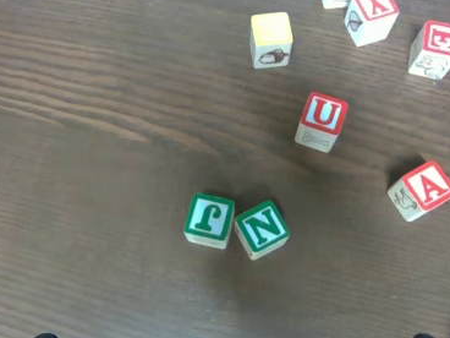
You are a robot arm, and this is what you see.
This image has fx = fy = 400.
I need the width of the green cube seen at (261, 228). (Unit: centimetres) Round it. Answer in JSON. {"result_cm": 3}
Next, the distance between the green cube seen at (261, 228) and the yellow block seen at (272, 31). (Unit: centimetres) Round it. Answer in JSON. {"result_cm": 16}
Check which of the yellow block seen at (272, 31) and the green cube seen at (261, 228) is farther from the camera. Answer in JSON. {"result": "yellow block"}
